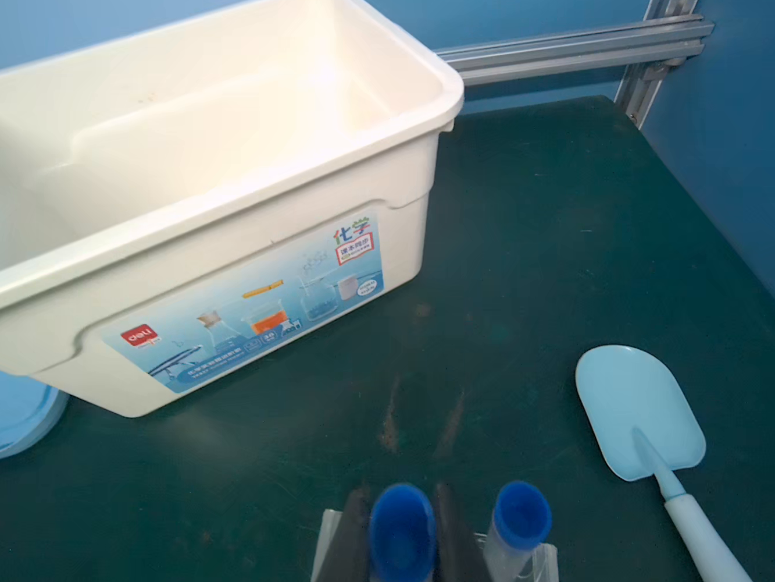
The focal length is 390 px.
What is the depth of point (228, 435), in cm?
29.9
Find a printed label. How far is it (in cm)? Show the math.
Position in the image: (263, 302)
Endpoints: (134, 363), (380, 252)
Apparent size = √((380 - 134)² + (363 - 252)²) = 270 px
Actual size ≈ 18.1 cm
Distance from the camera = focal length · actual size / apparent size = 390 · 18.1 / 270 = 26.1 cm
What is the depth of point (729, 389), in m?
0.295
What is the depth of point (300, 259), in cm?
26.3
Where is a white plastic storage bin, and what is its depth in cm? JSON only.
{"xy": [135, 201], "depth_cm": 37.7}
